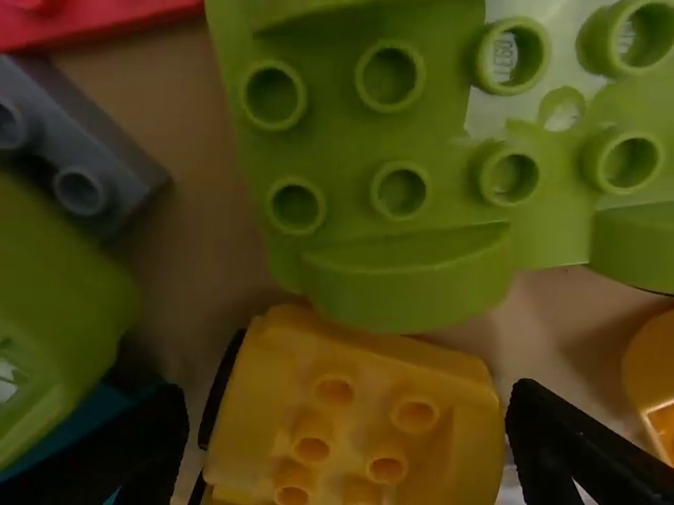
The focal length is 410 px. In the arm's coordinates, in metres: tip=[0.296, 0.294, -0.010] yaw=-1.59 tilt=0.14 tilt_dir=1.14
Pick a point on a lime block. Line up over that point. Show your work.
Lime block: pixel (63, 305)
Where the gripper would land: (348, 405)
Error right in the image ~ -0.041 m
Error up in the image ~ 0.037 m
Image right, in the arm's axes = (cos(yaw), sin(yaw)) = (cos(-1.59), sin(-1.59)) = (-0.019, -1.000)
Image up, in the arm's axes = (-sin(yaw), cos(yaw)) = (1.000, -0.019)
Move = error right * image right + error up * image up = -0.041 * (-0.019, -1.000) + 0.037 * (1.000, -0.019) = (0.038, 0.040) m
Target = tip + move = (0.296, 0.294) + (0.038, 0.040) = (0.334, 0.334) m
Distance to move = sqrt(0.038**2 + 0.040**2) = 0.055 m
Already lined up (within 0.02 m)? 0.055 >= 0.02, so no
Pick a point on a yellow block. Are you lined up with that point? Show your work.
Yellow block: pixel (458, 431)
Where the gripper would land: (348, 405)
Error right in the image ~ 0.024 m
Error up in the image ~ 0.004 m
Image right, in the arm's axes = (cos(yaw), sin(yaw)) = (cos(-1.59), sin(-1.59)) = (-0.019, -1.000)
Image up, in the arm's axes = (-sin(yaw), cos(yaw)) = (1.000, -0.019)
Move = error right * image right + error up * image up = 0.024 * (-0.019, -1.000) + 0.004 * (1.000, -0.019) = (0.004, -0.024) m
Target = tip + move = (0.296, 0.294) + (0.004, -0.024) = (0.300, 0.270) m
Distance to move = sqrt(0.004**2 + (-0.024)**2) = 0.024 m
Lined up (within 0.02 m)? 0.024 >= 0.02, so no
